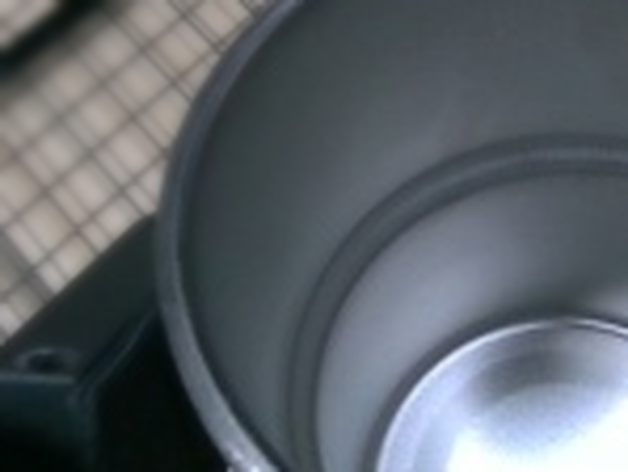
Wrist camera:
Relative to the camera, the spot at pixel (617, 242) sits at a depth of 4.8 inches.
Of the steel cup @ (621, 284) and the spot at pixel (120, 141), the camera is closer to the steel cup @ (621, 284).
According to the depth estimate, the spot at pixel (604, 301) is 5.1 inches from the camera.
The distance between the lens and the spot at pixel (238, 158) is 3.3 inches.
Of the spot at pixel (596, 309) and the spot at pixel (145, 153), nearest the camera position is the spot at pixel (596, 309).
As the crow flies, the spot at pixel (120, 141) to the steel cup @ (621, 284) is 5.7 inches.
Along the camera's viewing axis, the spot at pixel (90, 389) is 2.7 inches out.
